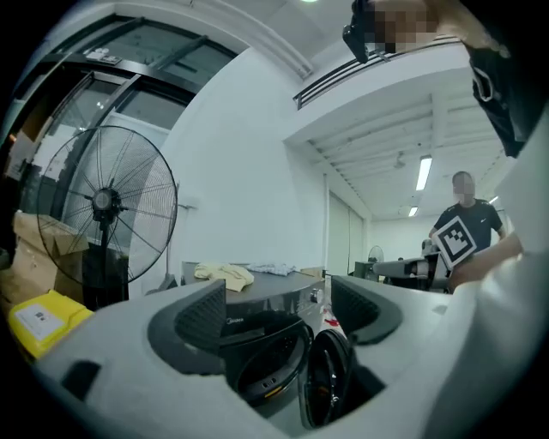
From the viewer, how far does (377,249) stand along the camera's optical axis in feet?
9.048

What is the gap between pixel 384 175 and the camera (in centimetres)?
227.0

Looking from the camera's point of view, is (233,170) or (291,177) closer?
(233,170)

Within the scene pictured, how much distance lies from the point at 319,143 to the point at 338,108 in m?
0.834

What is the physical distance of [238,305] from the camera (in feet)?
0.964

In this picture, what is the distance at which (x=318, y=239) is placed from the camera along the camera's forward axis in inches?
77.90

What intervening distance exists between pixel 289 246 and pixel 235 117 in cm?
157.7

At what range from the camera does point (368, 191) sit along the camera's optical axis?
3.094 meters

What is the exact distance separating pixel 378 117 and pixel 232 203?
2061mm

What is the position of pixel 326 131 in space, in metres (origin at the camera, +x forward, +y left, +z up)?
(1.612, -0.715, 1.247)

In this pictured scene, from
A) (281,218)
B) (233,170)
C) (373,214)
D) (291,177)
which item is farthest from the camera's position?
(373,214)

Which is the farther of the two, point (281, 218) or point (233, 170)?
point (281, 218)

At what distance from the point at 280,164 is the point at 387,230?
5.431 meters

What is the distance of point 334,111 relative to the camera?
1.076 metres

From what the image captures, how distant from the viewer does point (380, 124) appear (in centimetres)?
124.4

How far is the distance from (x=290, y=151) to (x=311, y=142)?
1.644 ft

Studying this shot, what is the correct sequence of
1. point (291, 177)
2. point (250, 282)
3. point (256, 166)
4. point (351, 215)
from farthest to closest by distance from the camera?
point (351, 215) → point (291, 177) → point (256, 166) → point (250, 282)

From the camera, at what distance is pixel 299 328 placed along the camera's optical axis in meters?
0.423

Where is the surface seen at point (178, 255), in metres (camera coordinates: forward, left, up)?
(0.775, 0.700, -0.276)

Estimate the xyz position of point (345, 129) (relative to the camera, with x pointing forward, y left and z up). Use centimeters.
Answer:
(150.7, -96.6, 124.3)

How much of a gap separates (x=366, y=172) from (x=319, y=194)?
1.331 meters

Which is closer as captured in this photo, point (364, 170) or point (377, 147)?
point (377, 147)

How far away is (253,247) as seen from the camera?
1200mm
